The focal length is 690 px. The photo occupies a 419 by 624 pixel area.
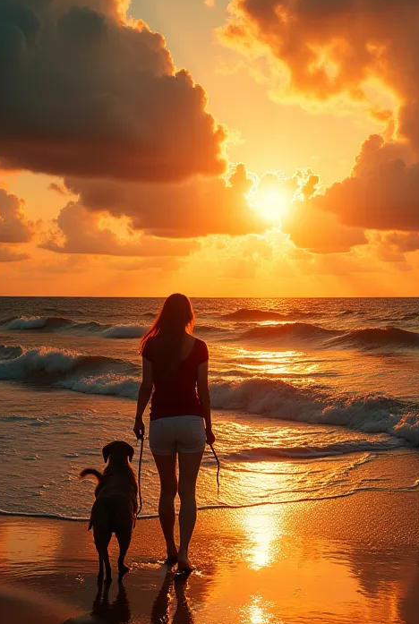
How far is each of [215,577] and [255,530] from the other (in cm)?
141

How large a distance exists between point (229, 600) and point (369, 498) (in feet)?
11.5

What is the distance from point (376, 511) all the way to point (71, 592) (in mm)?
3644

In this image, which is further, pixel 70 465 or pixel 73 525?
pixel 70 465

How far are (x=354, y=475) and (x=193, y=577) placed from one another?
4272 mm

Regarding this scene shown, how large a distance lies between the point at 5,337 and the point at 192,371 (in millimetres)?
42309

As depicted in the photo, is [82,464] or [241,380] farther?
[241,380]

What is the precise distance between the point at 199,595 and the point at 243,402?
10.9m

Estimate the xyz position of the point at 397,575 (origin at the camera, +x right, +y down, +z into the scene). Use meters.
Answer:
(1.49, 2.08, 5.60)

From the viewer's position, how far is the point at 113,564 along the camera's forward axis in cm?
576

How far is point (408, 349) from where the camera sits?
1217 inches

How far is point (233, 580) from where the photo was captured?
5.37 meters

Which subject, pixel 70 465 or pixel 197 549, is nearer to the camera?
pixel 197 549

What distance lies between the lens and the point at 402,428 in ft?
39.4

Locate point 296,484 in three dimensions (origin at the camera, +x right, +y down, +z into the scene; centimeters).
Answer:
(107, 211, 862)

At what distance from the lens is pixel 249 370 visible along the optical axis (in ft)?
73.3

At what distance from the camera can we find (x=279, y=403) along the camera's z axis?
49.1 ft

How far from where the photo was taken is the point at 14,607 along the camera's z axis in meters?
4.70

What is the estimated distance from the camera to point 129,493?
17.9 feet

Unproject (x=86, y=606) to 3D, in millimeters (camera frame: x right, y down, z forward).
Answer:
(-820, 1965, 4809)

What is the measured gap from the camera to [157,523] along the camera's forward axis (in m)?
7.10

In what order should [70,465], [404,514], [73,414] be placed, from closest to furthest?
1. [404,514]
2. [70,465]
3. [73,414]

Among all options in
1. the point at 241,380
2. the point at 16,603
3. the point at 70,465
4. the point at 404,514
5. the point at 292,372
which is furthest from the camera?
the point at 292,372
